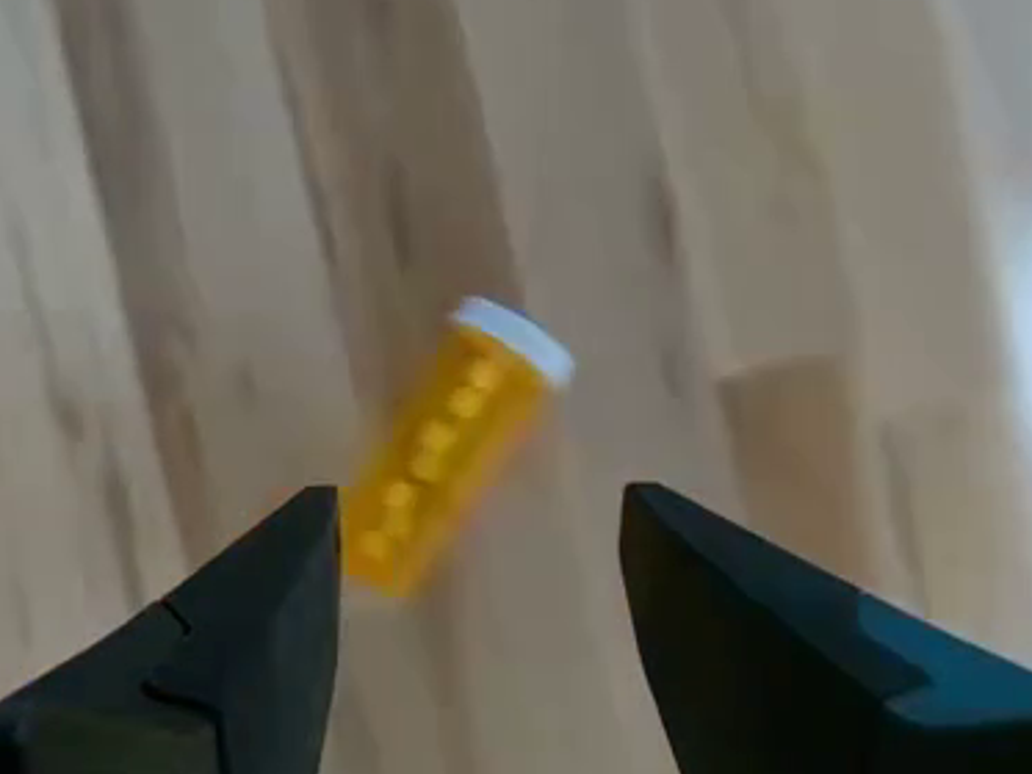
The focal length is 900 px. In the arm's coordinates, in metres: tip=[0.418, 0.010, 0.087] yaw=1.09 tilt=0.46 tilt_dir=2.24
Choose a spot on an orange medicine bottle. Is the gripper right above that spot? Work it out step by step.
Orange medicine bottle: pixel (499, 369)
Where the gripper would land: (380, 473)
Gap right in the image ≈ 0.024 m
Gap up in the image ≈ 0.024 m
Image right, in the arm's axes = (cos(yaw), sin(yaw)) = (cos(1.09), sin(1.09)) = (0.462, 0.887)
Image up, in the arm's axes = (-sin(yaw), cos(yaw)) = (-0.887, 0.462)
Move = gap right · image right + gap up · image up = 0.024 · (0.462, 0.887) + 0.024 · (-0.887, 0.462) = (-0.010, 0.032) m
Target = tip + move = (0.418, 0.010) + (-0.010, 0.032) = (0.408, 0.042) m
Length of the move = √((-0.010)² + 0.032²) = 0.034 m
Lined up (within 0.02 m)? 0.034 ≥ 0.02, so no
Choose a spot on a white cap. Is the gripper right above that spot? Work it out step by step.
White cap: pixel (482, 313)
Where the gripper would land: (380, 473)
Gap right in the image ≈ 0.019 m
Gap up in the image ≈ 0.035 m
Image right, in the arm's axes = (cos(yaw), sin(yaw)) = (cos(1.09), sin(1.09)) = (0.462, 0.887)
Image up, in the arm's axes = (-sin(yaw), cos(yaw)) = (-0.887, 0.462)
Move = gap right · image right + gap up · image up = 0.019 · (0.462, 0.887) + 0.035 · (-0.887, 0.462) = (-0.022, 0.033) m
Target = tip + move = (0.418, 0.010) + (-0.022, 0.033) = (0.396, 0.043) m
Length of the move = √((-0.022)² + 0.033²) = 0.040 m
Lined up (within 0.02 m)? 0.040 ≥ 0.02, so no
